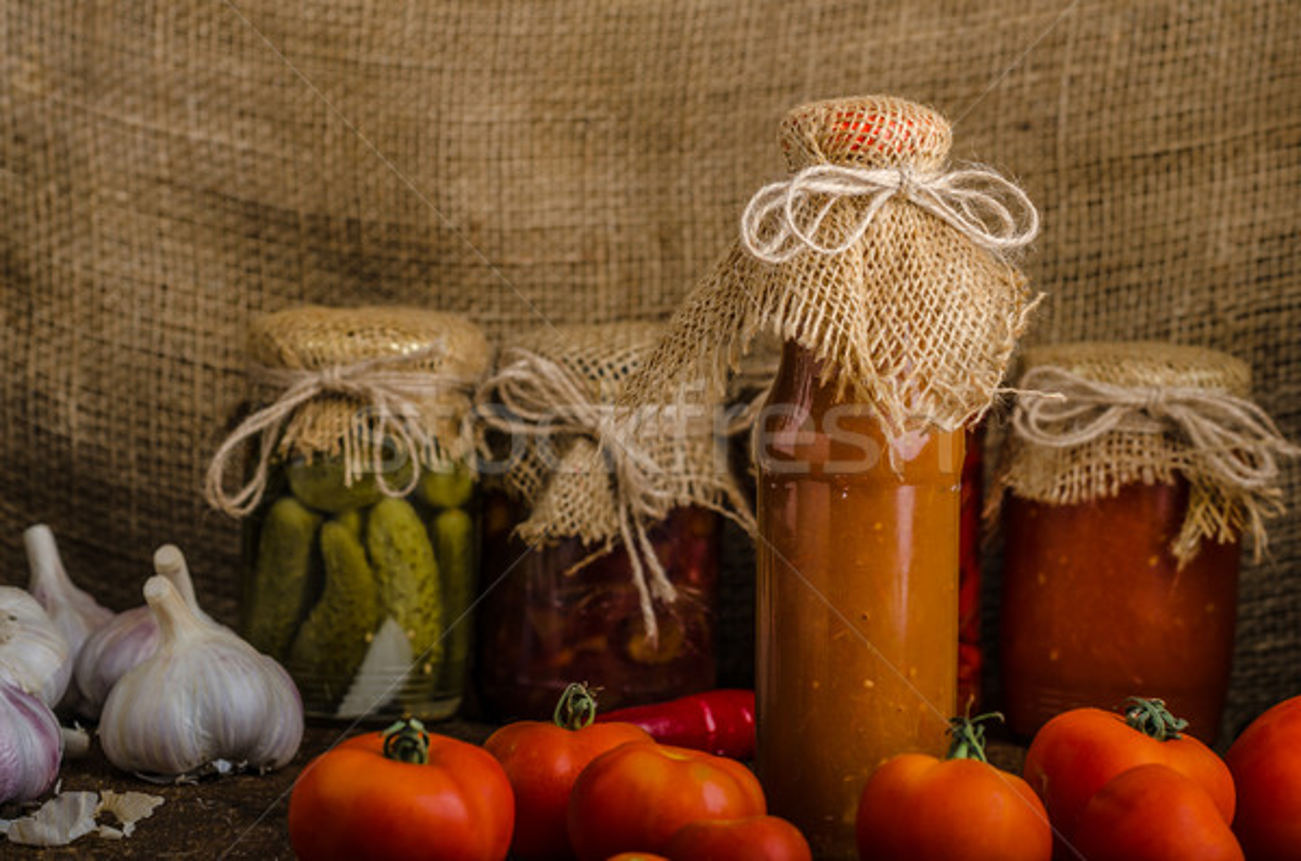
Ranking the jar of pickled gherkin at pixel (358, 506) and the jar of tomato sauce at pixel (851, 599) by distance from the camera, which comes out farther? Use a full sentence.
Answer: Checking the jar of pickled gherkin at pixel (358, 506) against the jar of tomato sauce at pixel (851, 599), the farther from the camera turns out to be the jar of pickled gherkin.
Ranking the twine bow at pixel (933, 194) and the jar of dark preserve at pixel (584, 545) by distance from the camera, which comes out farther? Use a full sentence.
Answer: Checking the twine bow at pixel (933, 194) against the jar of dark preserve at pixel (584, 545), the farther from the camera turns out to be the jar of dark preserve.
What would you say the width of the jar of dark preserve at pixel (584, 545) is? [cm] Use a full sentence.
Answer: For the jar of dark preserve at pixel (584, 545), the width is 9.2cm.
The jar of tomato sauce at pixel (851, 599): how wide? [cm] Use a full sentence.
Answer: The true width of the jar of tomato sauce at pixel (851, 599) is 6.2cm.
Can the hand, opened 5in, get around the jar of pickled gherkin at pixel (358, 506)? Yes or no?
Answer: yes
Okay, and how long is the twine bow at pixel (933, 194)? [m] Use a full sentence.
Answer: The actual length of the twine bow at pixel (933, 194) is close to 0.091m.
